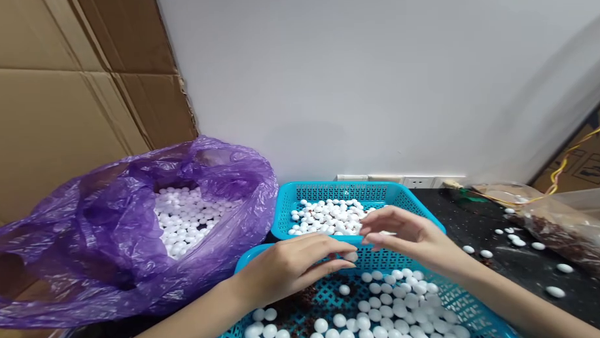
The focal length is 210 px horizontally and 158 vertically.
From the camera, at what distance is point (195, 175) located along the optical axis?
1.282ft

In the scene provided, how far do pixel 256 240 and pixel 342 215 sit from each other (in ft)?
0.617

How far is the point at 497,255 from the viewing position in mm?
341

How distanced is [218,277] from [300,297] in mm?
114

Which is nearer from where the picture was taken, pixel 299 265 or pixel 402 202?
pixel 299 265

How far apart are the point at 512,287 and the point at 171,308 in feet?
1.181

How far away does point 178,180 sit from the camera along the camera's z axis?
0.473m

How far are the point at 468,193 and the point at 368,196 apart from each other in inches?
10.14

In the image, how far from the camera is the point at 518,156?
0.503 m

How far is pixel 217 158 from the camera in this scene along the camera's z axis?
0.492 m

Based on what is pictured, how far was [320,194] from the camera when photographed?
49.2 cm

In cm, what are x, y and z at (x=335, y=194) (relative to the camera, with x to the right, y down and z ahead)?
(8.4, 8.1, 49.3)

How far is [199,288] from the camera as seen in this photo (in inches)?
10.10

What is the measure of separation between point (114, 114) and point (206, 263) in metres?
0.408

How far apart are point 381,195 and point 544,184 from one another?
1.477 ft

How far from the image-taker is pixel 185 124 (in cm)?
45.0

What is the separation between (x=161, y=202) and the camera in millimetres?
454

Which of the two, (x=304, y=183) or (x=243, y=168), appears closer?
(x=243, y=168)

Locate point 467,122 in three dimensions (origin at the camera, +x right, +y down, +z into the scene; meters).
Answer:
(0.387, -0.141, 0.467)

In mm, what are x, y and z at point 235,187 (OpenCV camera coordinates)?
(-132, 51, 437)

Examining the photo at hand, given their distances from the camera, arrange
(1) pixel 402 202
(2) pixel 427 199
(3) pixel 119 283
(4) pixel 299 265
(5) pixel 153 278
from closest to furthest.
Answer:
(4) pixel 299 265, (5) pixel 153 278, (3) pixel 119 283, (1) pixel 402 202, (2) pixel 427 199

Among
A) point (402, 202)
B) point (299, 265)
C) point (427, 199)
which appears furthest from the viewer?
point (427, 199)
